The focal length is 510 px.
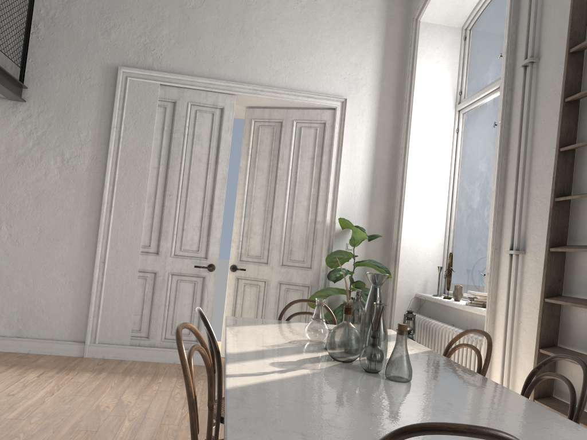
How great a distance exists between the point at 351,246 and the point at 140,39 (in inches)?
119

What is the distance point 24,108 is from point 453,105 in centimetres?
432

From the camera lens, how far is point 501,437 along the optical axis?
1.00 meters

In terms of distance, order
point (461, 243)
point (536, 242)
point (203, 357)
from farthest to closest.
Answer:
point (461, 243) > point (536, 242) > point (203, 357)

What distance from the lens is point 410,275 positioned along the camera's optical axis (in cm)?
512

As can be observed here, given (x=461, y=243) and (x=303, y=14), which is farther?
(x=303, y=14)

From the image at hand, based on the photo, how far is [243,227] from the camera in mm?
5668

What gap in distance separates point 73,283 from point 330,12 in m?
3.90

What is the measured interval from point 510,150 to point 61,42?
173 inches

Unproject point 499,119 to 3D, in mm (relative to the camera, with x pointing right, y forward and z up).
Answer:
(1761, 4344, 897)

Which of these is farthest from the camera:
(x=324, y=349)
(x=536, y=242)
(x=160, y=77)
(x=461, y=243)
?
(x=160, y=77)

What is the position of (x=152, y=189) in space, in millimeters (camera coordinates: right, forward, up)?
(-1450, 5216, 360)

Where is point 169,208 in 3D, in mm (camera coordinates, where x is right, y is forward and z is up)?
(-1272, 5211, 165)

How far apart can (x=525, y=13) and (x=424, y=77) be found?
2002 mm

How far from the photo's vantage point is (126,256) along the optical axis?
512 centimetres

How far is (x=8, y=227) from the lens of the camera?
4.98 m

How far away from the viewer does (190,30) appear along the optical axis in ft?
17.4

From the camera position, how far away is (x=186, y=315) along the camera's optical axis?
5.21m

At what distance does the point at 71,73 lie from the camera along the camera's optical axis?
16.8 ft

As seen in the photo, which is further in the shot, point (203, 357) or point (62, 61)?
point (62, 61)

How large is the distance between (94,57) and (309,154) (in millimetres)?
2408

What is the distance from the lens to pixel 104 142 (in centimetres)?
514

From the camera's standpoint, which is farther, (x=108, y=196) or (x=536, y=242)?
(x=108, y=196)
